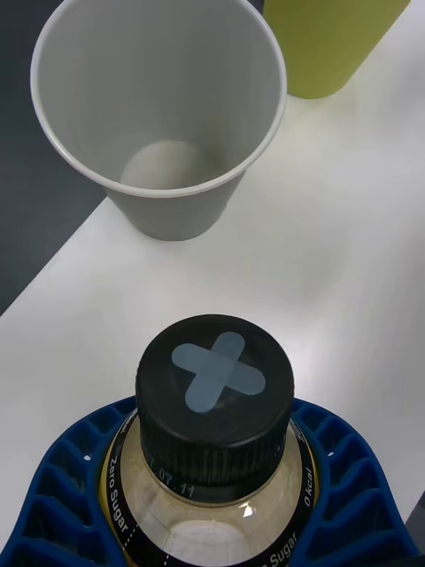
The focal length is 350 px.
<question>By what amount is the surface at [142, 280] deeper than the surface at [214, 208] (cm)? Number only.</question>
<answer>9.8</answer>
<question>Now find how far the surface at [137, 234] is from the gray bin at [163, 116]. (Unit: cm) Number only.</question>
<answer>16.1</answer>
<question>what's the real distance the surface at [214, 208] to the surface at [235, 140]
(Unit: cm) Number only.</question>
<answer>10.3</answer>
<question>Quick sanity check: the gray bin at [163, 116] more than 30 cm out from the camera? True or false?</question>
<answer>true</answer>
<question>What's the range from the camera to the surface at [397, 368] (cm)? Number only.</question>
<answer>48.6</answer>
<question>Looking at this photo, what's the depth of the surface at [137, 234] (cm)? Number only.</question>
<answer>48.7</answer>
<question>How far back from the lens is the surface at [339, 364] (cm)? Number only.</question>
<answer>48.1</answer>
